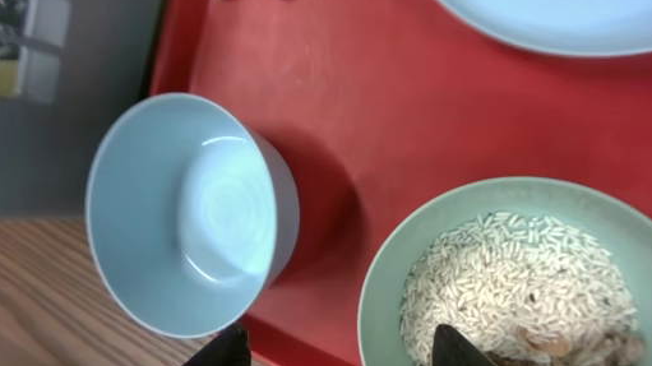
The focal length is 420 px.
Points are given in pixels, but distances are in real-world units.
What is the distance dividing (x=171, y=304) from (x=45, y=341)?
172 millimetres

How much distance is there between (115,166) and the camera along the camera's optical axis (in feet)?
0.748

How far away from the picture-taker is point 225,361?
0.075 m

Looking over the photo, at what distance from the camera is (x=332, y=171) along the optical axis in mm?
221

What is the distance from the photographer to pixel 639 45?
15.3 cm

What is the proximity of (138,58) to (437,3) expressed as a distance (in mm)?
182

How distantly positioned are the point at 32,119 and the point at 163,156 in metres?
0.068

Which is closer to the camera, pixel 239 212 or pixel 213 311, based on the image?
pixel 213 311

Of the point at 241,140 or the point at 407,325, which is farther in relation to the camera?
the point at 241,140

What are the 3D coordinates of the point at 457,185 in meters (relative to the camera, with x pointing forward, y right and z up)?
(0.195, 0.063, -0.001)

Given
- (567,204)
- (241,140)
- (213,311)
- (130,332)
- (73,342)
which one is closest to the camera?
(567,204)

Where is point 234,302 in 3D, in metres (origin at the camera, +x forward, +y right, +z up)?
(0.216, -0.048, -0.062)

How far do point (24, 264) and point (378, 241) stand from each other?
28.9 centimetres

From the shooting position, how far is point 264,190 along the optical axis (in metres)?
0.233

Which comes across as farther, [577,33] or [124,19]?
[124,19]

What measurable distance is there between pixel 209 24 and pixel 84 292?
0.209 m

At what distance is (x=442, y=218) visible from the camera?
0.172 m

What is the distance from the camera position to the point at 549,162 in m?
0.179

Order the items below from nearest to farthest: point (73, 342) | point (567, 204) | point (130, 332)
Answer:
1. point (567, 204)
2. point (130, 332)
3. point (73, 342)

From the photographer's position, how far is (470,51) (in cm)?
19.3

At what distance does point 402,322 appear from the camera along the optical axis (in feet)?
0.606

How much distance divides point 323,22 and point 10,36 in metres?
0.154

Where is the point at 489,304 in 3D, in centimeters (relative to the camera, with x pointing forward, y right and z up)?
(17.7, 7.2, -5.3)
